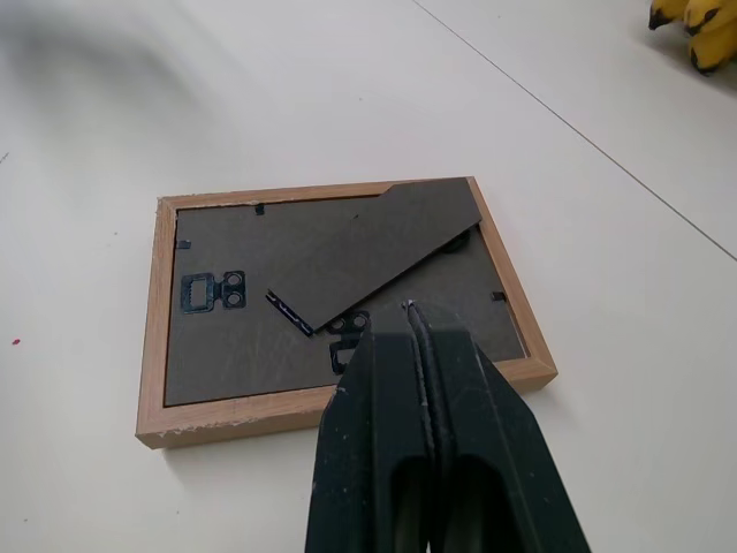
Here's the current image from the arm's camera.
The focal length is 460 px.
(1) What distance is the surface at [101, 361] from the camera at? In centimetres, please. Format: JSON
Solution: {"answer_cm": 17.8}
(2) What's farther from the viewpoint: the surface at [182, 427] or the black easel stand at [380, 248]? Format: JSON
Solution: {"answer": "black easel stand at [380, 248]"}
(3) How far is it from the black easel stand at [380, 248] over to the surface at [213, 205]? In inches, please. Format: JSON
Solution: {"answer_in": 3.0}
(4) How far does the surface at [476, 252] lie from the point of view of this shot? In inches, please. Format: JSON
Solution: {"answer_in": 8.3}
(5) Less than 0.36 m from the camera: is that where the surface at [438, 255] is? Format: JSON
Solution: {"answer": true}
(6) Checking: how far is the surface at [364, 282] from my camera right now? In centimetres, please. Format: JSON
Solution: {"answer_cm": 18.6}
